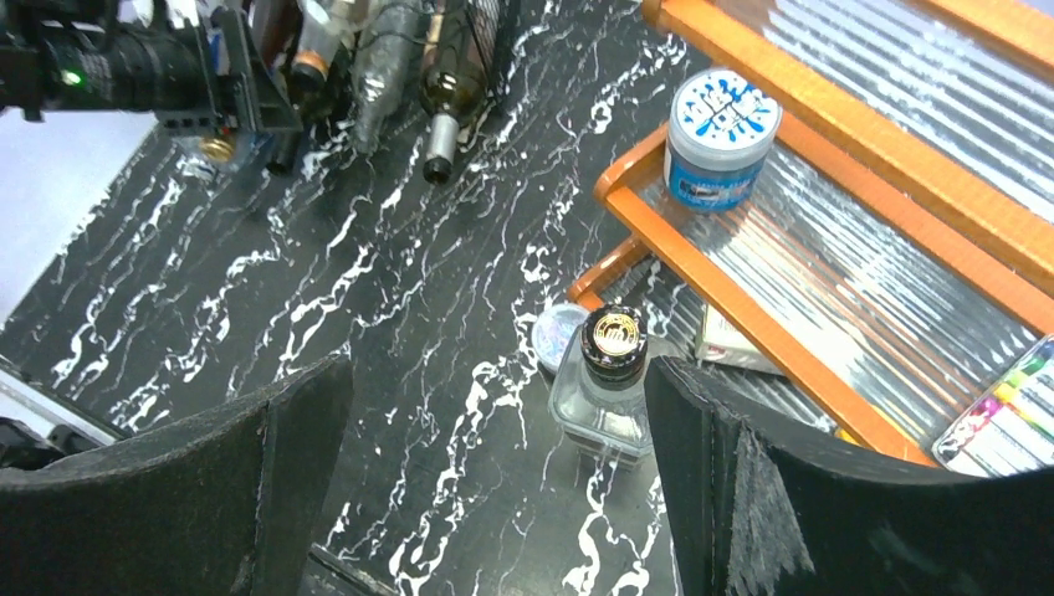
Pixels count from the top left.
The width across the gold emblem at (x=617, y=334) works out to 0.019 m.
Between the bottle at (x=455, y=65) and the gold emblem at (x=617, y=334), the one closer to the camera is the gold emblem.
